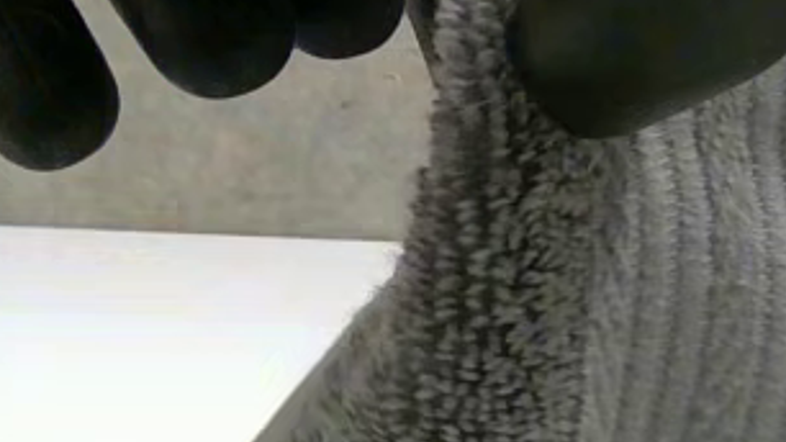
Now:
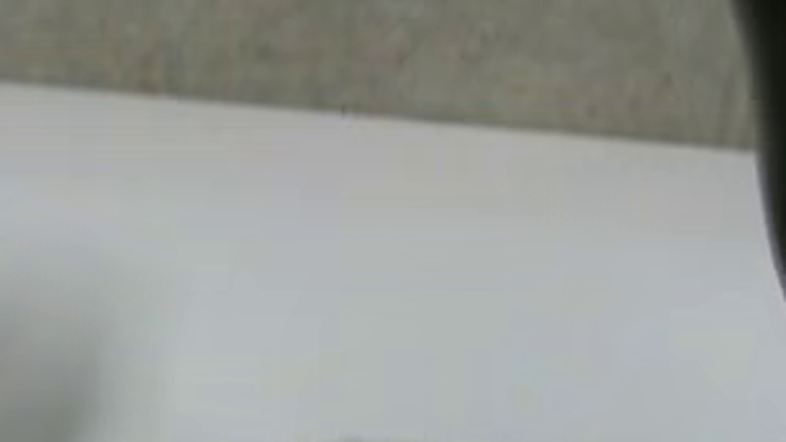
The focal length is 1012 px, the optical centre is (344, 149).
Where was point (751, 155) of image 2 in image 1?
hidden
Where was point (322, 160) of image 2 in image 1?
[291, 279]
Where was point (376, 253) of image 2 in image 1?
[321, 348]
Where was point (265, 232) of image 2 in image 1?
[247, 337]
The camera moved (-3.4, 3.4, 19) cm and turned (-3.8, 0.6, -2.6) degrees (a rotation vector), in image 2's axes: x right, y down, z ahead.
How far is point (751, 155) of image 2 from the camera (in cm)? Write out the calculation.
Same point in image 1: hidden, so can't triangulate
Depth ≈ 58.1 cm
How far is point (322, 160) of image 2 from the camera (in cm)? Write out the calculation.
Same point in image 1: (291, 279)
Lens distortion: small
Without the rotation = (291, 279) rotated by (3.8, -0.6, 2.6) degrees = (276, 209)
Disparity in y = 209 − 160 = 49 px
Pixels from centre = 209 − 149 = 60 px
Depth = (focal length × move down − pixels from centre × move ahead) ÷ disparity = (1012 × 3.4 − 60 × 19) ÷ 49 = (3440.8 − 1140) ÷ 49 = 2300.8 ÷ 49 = 47.0 cm
